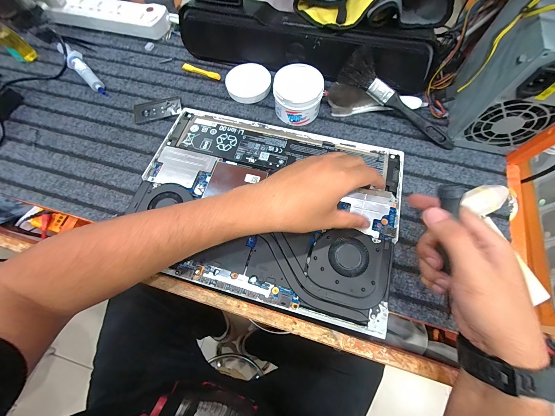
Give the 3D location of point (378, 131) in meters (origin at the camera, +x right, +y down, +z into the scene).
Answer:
(0.163, -0.123, 0.380)

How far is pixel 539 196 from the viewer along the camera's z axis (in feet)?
2.564

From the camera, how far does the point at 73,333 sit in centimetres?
100.9

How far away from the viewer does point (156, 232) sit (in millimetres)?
219

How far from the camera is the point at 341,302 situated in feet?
0.884

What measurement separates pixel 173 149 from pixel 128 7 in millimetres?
364

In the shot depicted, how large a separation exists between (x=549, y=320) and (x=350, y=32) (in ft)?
3.110

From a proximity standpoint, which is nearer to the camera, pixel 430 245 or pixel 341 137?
pixel 430 245

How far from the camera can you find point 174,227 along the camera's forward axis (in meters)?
0.217

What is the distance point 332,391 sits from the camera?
0.461 m

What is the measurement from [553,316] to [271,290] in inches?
35.64

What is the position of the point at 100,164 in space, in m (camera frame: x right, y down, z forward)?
(-0.282, -0.070, 0.375)

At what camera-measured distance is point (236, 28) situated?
0.405m

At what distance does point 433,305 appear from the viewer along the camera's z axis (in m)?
0.283

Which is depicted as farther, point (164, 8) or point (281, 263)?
point (164, 8)

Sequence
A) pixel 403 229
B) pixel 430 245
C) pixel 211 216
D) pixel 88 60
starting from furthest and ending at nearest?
pixel 88 60
pixel 403 229
pixel 430 245
pixel 211 216

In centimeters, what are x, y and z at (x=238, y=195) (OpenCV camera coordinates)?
(-3.7, -1.2, 22.8)

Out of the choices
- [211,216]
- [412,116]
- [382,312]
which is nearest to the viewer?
[211,216]

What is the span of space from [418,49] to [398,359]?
0.428 meters

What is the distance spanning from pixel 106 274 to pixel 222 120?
0.272 meters

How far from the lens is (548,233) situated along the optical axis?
29.04 inches

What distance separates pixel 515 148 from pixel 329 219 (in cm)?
31.5

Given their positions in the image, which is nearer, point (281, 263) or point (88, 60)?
point (281, 263)
